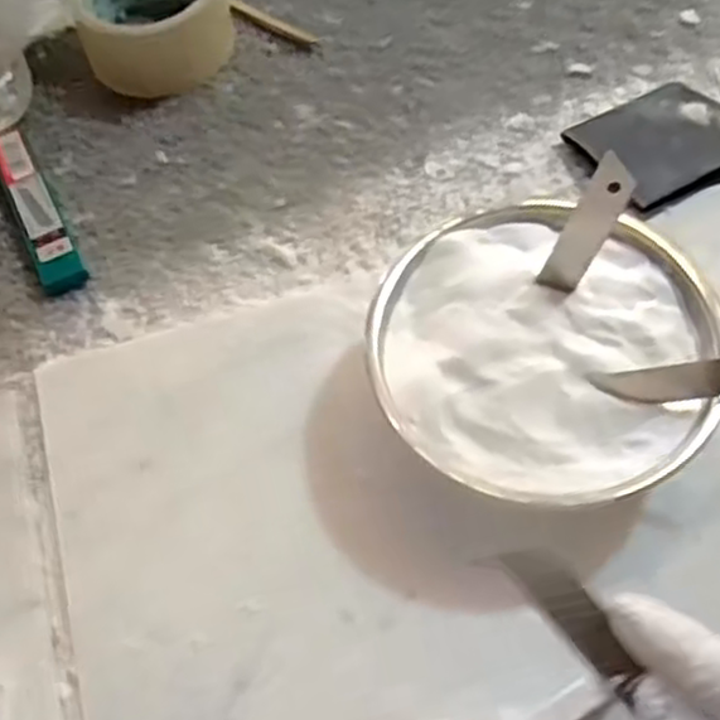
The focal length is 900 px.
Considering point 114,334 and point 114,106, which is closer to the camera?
point 114,334

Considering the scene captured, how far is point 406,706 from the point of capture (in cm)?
36.0

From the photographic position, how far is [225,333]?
1.503 feet

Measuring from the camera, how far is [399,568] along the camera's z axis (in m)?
0.390

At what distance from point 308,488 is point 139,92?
0.282 metres

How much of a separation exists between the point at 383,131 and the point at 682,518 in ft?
0.902

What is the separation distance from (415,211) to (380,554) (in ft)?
0.648

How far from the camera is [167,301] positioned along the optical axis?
1.570 feet

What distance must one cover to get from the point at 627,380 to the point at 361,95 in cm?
25.9

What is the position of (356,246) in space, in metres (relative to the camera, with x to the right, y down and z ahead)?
(-0.002, -0.060, 0.490)

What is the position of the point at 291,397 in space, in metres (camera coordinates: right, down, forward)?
(-0.033, 0.019, 0.433)

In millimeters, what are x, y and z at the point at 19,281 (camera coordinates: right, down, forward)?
(-183, -41, 490)

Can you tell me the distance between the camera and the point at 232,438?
0.422m

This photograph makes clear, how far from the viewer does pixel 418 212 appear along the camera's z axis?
1.637 ft

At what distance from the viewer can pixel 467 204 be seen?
49.7cm

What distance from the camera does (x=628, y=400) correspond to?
38.0 centimetres

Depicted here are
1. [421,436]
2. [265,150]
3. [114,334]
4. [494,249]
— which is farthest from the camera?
[265,150]

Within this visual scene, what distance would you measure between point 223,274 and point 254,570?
169 millimetres

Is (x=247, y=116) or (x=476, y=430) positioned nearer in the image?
(x=476, y=430)

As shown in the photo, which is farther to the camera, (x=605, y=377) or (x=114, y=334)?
(x=114, y=334)

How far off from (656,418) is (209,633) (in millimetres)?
209

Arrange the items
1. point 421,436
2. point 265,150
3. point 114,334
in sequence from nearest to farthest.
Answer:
point 421,436 → point 114,334 → point 265,150

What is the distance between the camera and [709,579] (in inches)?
14.66
